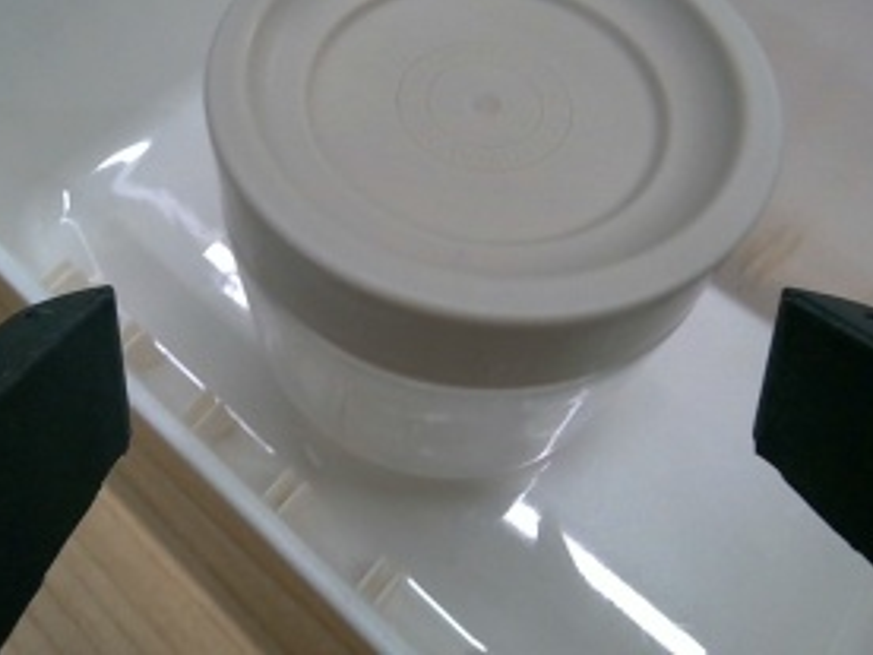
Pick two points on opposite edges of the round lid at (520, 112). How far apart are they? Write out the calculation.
Actual size ~ 7.6 cm
Edge pixels: (210, 112), (776, 112)
Size in the image = 776 - 210 = 566 px
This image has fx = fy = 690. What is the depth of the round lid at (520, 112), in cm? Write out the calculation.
Distance = focal length * actual size / size in the image = 690 * 7.6 / 566 = 9.3 cm
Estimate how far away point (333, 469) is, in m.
0.156
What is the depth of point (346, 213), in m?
0.086
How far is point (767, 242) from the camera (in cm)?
17.3
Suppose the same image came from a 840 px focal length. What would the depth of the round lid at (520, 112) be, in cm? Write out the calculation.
Distance = focal length * actual size / size in the image = 840 * 7.6 / 566 = 11.3 cm
